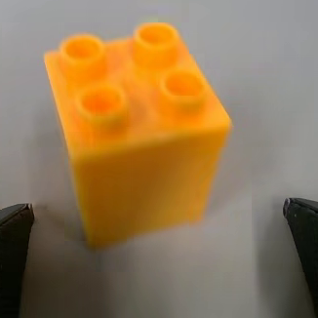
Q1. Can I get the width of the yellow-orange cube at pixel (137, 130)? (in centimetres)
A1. 3 cm.

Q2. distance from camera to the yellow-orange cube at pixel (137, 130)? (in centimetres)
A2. 8 cm.

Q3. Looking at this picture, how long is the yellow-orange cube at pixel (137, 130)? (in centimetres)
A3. 5 cm.

